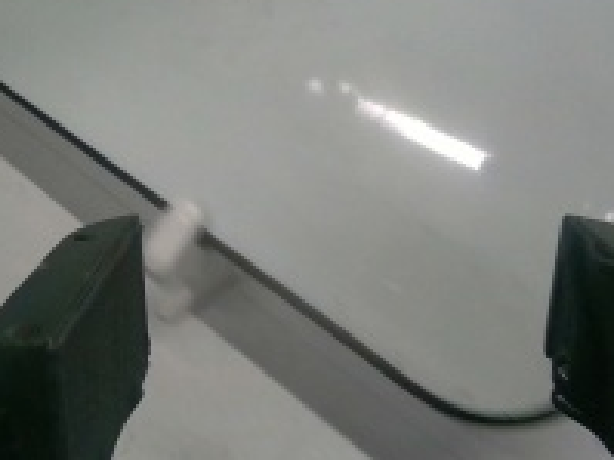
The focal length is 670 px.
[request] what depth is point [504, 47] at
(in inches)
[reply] 6.6 inches
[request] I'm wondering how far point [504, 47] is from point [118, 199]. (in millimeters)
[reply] 149 millimeters
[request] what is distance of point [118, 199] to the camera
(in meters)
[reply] 0.250 meters
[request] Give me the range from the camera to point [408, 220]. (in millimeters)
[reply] 171 millimeters
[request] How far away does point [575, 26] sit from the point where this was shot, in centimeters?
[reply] 16.3 centimeters
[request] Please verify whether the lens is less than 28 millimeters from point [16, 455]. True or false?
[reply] false
